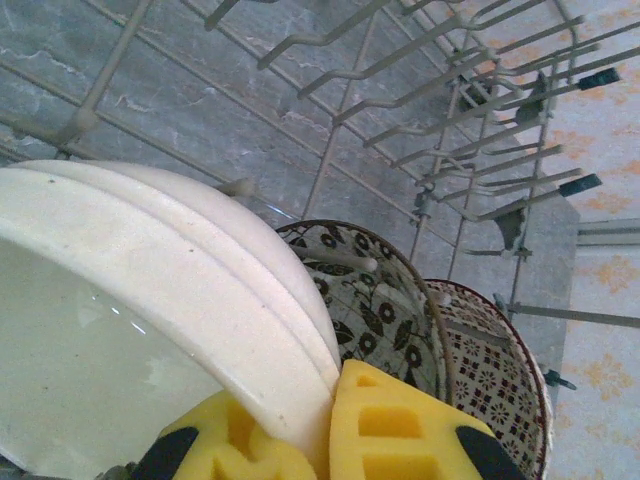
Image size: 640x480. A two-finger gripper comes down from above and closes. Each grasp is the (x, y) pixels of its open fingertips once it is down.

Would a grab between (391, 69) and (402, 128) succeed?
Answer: Yes

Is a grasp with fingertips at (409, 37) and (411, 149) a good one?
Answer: Yes

